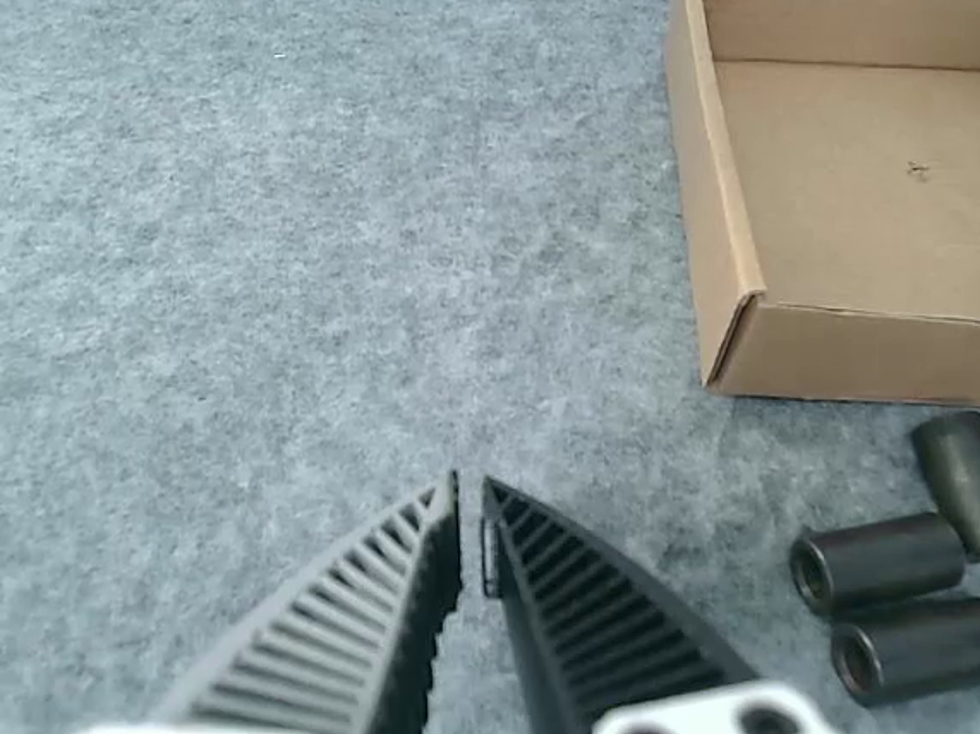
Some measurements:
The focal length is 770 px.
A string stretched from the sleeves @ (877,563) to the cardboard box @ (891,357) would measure 0.05 m.
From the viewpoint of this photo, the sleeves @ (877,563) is 0.17 m away.
